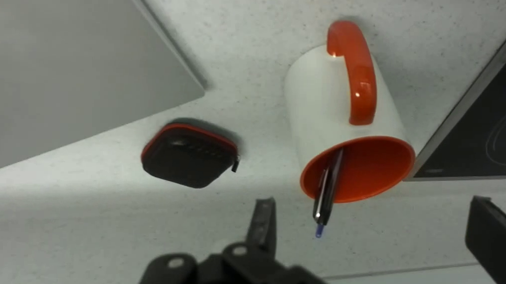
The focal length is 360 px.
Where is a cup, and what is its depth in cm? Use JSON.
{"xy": [321, 106], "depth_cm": 24.6}
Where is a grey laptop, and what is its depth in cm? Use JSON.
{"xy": [70, 73], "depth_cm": 24.5}
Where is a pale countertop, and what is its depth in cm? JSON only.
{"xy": [259, 102], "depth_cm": 32.2}
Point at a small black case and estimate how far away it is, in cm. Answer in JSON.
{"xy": [190, 159], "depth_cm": 32.5}
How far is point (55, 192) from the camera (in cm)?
38.6
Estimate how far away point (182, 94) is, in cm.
27.7
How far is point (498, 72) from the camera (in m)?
0.329
